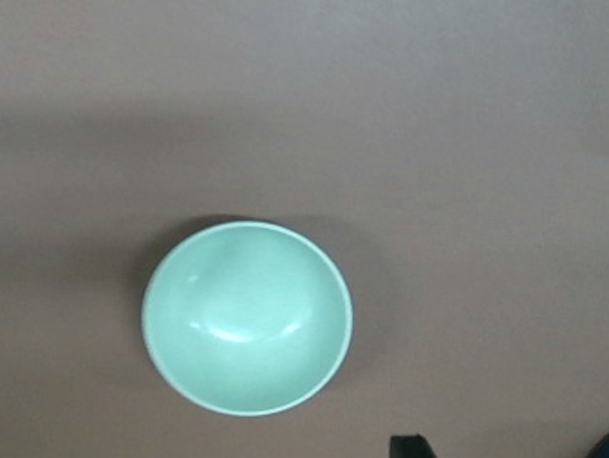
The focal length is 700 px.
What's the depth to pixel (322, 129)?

The depth is 48.2 centimeters.

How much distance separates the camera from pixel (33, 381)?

I'd say 51.7 centimeters.

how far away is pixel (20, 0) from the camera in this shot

Its depth is about 44.2 centimeters.

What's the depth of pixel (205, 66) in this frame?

Depth: 46.4 centimeters.

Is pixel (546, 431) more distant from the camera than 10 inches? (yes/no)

Yes

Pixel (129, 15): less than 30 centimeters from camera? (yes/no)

No

